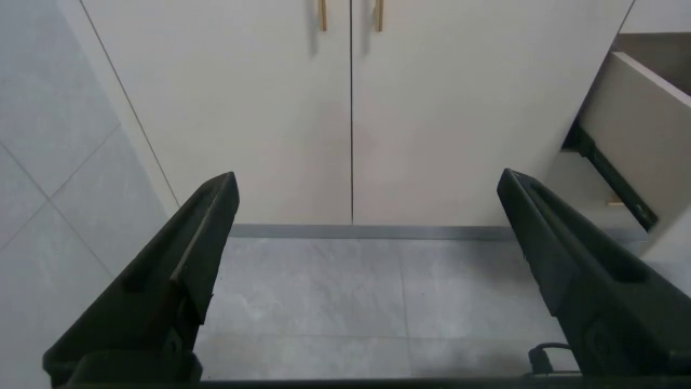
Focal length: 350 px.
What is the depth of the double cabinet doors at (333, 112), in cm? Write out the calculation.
Actual size ≈ 83.9 cm
Edge pixels: (136, 112), (576, 112)
Size in pixels = 576 - 136 = 440 px
Depth = focal length * actual size / size in pixels = 350 * 83.9 / 440 = 66.7 cm
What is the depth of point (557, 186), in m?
0.791
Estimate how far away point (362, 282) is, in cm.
91.7
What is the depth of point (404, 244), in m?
0.999
